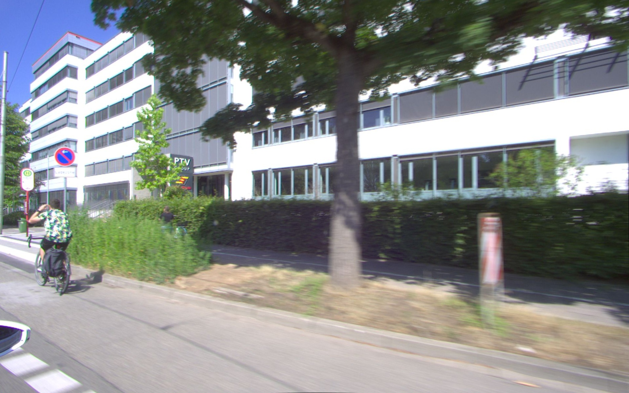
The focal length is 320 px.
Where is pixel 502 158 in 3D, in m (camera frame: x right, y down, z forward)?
(9.83, -2.23, 16.88)

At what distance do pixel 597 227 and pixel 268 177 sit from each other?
1833cm

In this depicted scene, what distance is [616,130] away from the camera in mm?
11710

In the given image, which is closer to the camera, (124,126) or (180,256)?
(180,256)

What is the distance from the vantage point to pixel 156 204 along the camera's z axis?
15512 mm

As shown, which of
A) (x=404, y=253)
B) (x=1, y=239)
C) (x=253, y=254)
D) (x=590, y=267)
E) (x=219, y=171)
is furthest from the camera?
(x=219, y=171)

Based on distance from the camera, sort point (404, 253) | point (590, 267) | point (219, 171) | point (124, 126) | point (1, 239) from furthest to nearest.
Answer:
point (124, 126) → point (219, 171) → point (1, 239) → point (404, 253) → point (590, 267)

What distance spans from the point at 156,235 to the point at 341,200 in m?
5.44

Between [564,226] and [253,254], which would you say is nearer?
[564,226]

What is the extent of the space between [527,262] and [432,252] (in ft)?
6.36

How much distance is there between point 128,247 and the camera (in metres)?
7.73

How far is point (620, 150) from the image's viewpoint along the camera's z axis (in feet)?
40.0

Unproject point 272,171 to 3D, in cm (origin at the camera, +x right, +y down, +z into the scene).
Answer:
(-290, -206, 2203)

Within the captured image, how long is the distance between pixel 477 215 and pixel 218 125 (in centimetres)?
618

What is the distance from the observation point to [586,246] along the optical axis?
19.9 ft

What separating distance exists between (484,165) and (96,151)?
43.4 meters

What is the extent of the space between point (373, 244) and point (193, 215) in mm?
8436

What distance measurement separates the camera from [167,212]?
41.8 feet

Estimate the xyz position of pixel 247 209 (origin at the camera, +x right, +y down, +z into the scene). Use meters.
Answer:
(-2.46, 0.25, 11.70)

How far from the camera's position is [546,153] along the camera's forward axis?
11.1m

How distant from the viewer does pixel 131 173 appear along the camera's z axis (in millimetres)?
34579

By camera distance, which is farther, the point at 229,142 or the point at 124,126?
the point at 124,126

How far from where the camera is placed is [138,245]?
7533 mm
